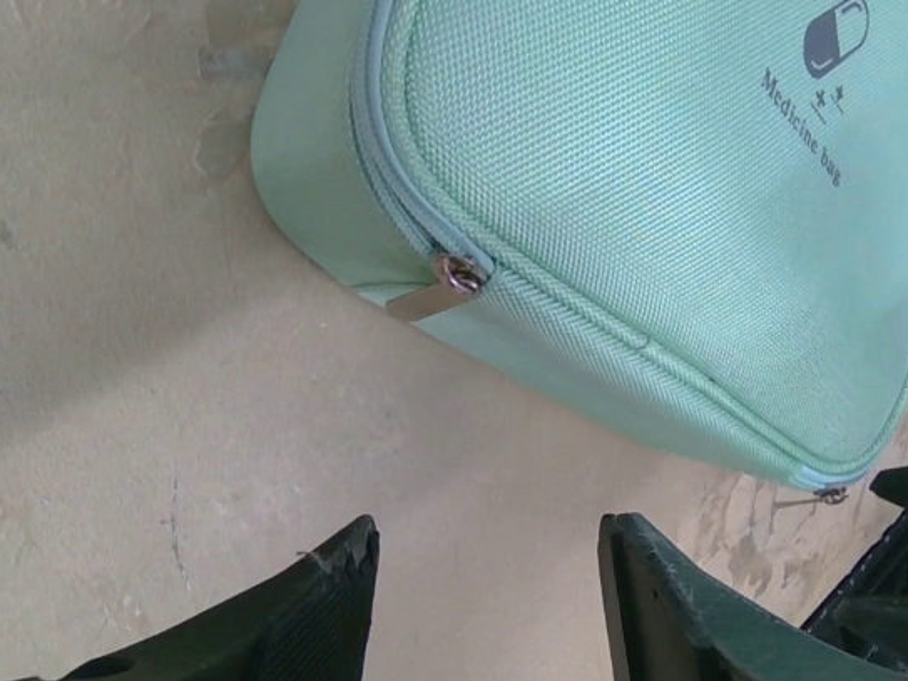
Input: I want to know how far the small dark capsule logo is from the camera. Give it in inches. Roughly is fine. Number only.
Output: 9
Input: Looking at this frame, should the TCP go left to align with the small dark capsule logo? (Y/N)
Output: N
